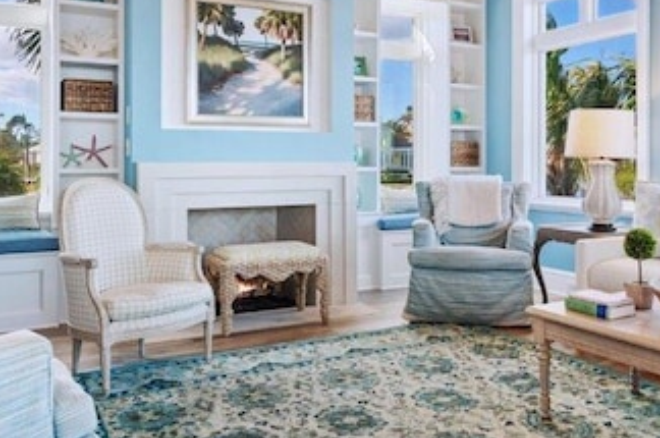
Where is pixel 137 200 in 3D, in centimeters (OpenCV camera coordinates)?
(-105, -11, 389)

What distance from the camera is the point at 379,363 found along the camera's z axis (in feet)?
11.4

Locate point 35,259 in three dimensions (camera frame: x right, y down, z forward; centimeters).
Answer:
(-176, 23, 435)

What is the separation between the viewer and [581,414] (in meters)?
2.70

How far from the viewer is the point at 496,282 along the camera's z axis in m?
4.09

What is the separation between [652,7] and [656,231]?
1.59 m

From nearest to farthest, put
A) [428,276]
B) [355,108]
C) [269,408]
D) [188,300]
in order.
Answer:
1. [269,408]
2. [188,300]
3. [428,276]
4. [355,108]

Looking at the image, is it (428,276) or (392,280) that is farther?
(392,280)

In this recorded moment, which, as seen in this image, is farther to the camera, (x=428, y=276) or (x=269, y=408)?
(x=428, y=276)

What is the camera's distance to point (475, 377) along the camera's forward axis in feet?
10.5

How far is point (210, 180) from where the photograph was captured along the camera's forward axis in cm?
450

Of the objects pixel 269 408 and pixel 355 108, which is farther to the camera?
pixel 355 108

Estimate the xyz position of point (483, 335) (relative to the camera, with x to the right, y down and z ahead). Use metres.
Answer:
(0.92, 0.68, 3.98)

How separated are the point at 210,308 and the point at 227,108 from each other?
62.1 inches

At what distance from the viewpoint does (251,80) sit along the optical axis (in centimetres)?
467

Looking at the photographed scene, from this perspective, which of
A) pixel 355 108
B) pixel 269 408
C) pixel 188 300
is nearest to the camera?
pixel 269 408

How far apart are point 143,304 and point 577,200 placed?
3.34m

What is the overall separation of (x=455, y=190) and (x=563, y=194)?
122cm

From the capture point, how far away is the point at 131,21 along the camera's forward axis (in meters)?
4.32

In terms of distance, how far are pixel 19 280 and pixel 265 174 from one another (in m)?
1.60

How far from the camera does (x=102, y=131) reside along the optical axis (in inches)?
187

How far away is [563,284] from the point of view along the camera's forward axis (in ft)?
16.5

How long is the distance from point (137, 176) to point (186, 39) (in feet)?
3.14
